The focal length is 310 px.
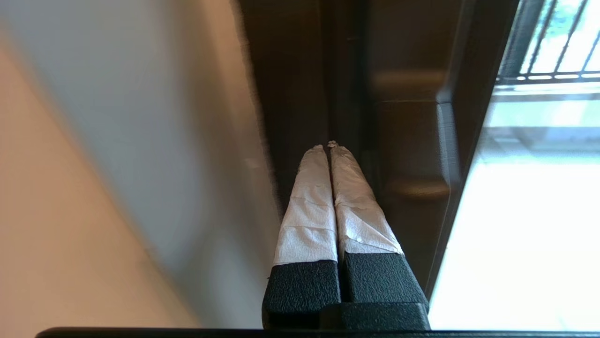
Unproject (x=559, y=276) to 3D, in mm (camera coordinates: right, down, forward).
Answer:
(1005, 391, 1159)

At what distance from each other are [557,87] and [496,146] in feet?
1.42

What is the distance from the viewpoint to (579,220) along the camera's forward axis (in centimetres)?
133.9

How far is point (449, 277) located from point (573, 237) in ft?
1.97

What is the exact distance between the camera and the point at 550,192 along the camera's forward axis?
1.47m

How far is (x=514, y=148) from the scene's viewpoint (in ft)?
5.65

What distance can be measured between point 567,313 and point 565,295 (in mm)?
75

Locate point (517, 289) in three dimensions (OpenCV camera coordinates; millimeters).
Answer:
(823, 433, 1136)

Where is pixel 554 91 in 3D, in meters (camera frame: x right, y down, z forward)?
(1.396, -0.467, 1.638)

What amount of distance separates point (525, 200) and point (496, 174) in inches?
7.93

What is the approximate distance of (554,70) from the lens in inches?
63.67

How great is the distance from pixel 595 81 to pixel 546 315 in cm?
135.7

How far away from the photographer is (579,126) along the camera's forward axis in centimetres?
171.4

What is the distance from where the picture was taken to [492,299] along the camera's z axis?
3.670 ft

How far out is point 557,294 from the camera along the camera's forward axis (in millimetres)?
1109

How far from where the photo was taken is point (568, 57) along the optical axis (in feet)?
5.12

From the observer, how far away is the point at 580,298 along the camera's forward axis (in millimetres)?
1090

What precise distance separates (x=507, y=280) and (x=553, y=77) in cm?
122.8
